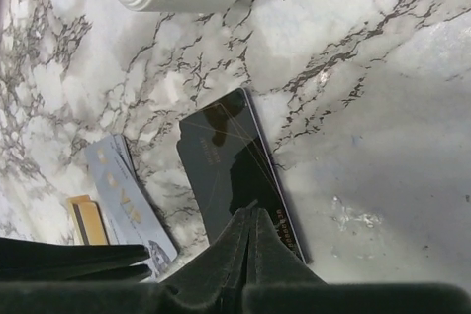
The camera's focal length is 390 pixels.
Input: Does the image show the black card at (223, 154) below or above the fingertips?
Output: The black card at (223, 154) appears above the fingertips in the image.
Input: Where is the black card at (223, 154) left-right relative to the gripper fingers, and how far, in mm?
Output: I'd say 16mm left.
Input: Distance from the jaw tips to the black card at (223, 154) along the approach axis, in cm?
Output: 4.4cm more.
